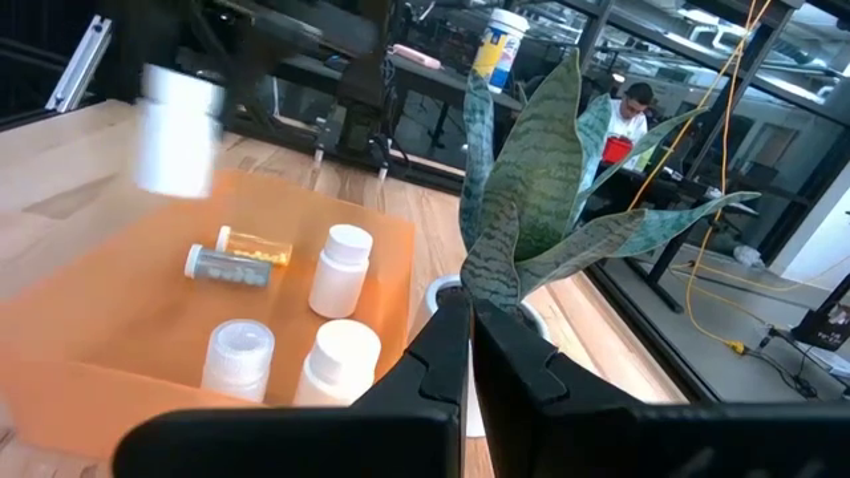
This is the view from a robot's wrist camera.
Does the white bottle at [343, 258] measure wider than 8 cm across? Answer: nope
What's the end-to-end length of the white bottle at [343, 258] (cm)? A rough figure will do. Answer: 8
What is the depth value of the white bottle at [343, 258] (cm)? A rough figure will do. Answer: 34
